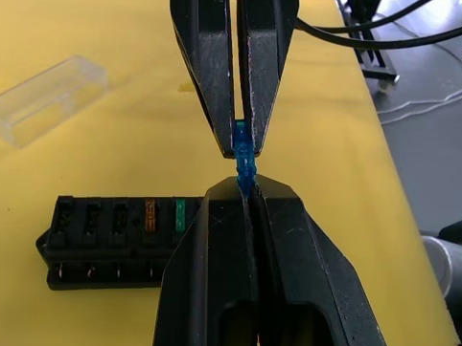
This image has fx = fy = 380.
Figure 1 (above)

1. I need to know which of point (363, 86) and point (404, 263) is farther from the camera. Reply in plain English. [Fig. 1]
Point (363, 86) is deeper.
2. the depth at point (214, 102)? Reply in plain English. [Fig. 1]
Roughly 8.8 centimetres from the viewpoint.
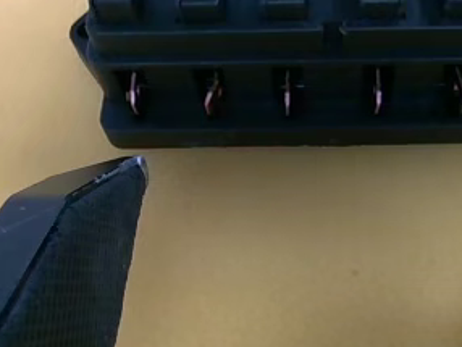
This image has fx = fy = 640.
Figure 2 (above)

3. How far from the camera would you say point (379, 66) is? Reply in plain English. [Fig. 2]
I'd say 11.6 centimetres.
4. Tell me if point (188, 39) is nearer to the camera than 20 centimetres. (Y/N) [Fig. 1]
Y.
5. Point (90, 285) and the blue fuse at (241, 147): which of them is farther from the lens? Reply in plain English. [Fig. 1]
Point (90, 285) lies farther out.
